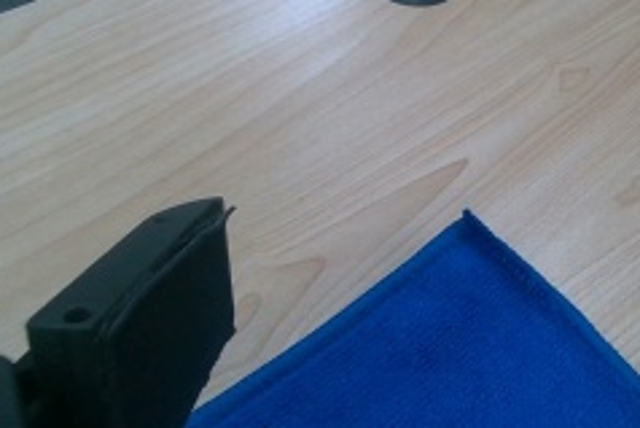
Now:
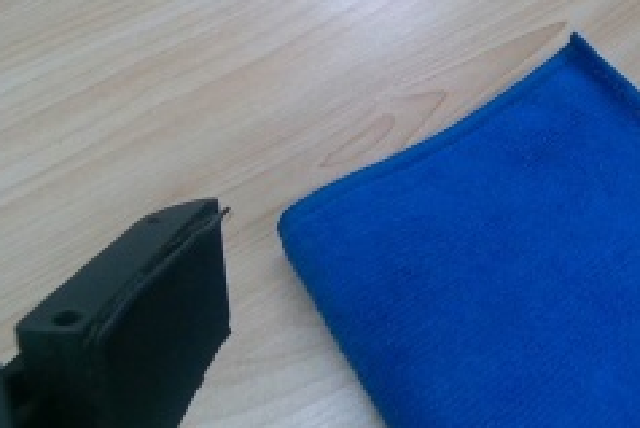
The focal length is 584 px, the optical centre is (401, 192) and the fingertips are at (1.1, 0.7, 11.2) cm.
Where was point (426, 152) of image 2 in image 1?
[288, 368]
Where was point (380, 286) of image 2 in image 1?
out of view
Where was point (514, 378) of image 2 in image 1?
out of view
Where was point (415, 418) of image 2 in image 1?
out of view
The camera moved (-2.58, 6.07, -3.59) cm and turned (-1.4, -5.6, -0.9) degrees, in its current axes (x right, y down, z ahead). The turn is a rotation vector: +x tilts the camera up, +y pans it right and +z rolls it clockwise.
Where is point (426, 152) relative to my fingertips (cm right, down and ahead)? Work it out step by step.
Match in image 1: (288, 368)
Lens distortion: small
With the camera's turn undone = (288, 368) rotated by (1.4, 5.6, 0.9) degrees = (344, 349)
Parallax in y = 349 - 152 = 197 px
Pixels from centre = 349 - 192 = 157 px
Depth = (focal length * move down - pixels from centre * move ahead) / parallax = (584 * 6.07 - 157 * (-3.59)) / 197 = (3544.88 - (-563.63)) / 197 = 4108.51 / 197 = 20.9 cm
Right of the camera = (x - centre x) * depth / focal length = (426 - 401) * 20.9 / 584 = 0.9 cm
Down from the camera = (y - centre y) * depth / focal length = (152 - 192) * 20.9 / 584 = -1.4 cm
Offset = (right, down, depth) - fingertips = (0.9, -1.4, 20.9) - (1.1, 0.7, 11.2) = (-0.2, -2.1, 9.7) cm
Would closing now pinch that exact spot? no
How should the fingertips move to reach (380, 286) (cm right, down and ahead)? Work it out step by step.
Match in image 1: out of view, so can't triangulate
Depth ~ 18.3 cm
Right of the camera = (x - centre x) * depth / focal length = (380 - 401) * 18.3 / 584 = -0.7 cm
Down from the camera = (y - centre y) * depth / focal length = (286 - 192) * 18.3 / 584 = 2.9 cm
Offset = (right, down, depth) - fingertips = (-0.7, 2.9, 18.3) - (1.1, 0.7, 11.2) = (-1.8, 2.2, 7.1) cm
Would closing now pinch that exact spot? no
